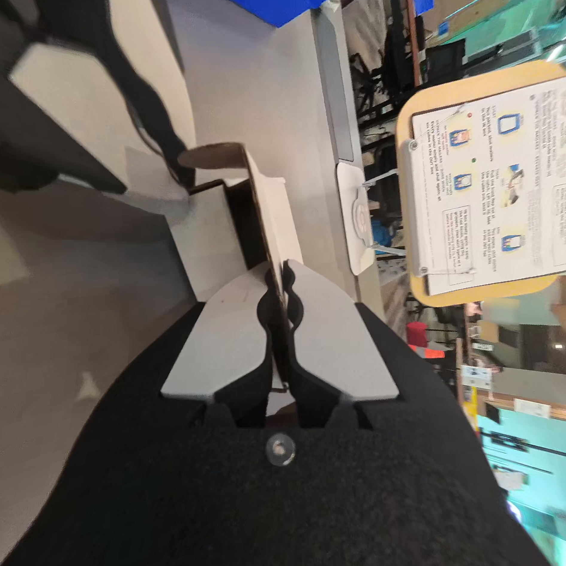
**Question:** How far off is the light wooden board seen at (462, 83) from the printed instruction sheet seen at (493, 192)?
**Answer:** 16.5 centimeters

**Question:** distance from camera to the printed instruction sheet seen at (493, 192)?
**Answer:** 37.3 centimeters

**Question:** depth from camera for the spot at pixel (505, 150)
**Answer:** 35.9 centimeters

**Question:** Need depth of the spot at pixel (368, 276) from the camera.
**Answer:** 58.5 centimeters

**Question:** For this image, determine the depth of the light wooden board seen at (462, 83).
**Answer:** 34.7 centimeters

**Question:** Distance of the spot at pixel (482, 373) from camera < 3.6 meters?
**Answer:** yes

